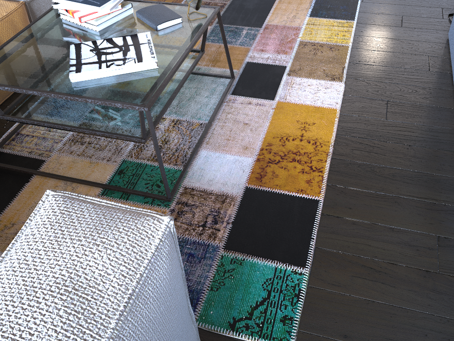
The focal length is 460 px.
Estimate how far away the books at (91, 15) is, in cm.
194.1
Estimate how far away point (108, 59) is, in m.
1.663
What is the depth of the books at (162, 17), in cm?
191.8
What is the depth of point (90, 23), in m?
1.971
